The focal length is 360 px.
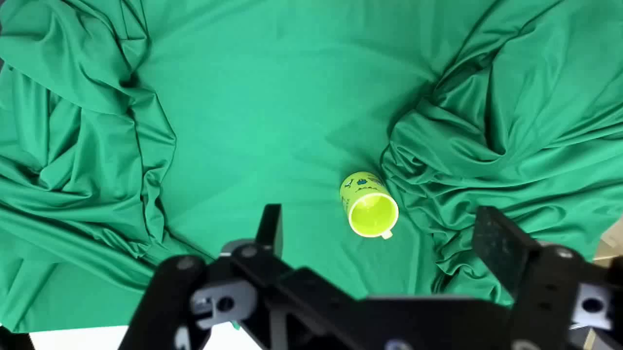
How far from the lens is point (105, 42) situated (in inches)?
19.72

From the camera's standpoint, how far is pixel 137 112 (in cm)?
58.1

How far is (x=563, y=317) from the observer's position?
8.1cm

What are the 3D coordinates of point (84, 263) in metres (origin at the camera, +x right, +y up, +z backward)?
(-0.413, -0.157, -0.645)

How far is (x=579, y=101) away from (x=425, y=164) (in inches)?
10.39

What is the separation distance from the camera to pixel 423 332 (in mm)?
83

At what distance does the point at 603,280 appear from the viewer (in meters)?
0.111

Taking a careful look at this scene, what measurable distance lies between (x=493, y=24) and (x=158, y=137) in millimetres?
573

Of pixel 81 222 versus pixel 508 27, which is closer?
pixel 508 27

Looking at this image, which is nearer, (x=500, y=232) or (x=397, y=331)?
(x=397, y=331)

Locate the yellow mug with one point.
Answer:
(369, 204)

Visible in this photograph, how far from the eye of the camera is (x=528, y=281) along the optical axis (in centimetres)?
9.5

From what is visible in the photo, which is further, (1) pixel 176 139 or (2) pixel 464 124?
(1) pixel 176 139

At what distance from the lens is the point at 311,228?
2.335 feet

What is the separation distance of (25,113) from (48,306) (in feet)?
1.366

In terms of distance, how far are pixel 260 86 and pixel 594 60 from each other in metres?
0.538

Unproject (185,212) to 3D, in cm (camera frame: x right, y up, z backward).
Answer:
(-23.8, -6.7, -66.5)

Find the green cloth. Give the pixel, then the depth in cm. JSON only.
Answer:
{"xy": [253, 121], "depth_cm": 61.2}

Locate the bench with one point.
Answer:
(73, 341)

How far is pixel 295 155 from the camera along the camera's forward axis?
645 millimetres
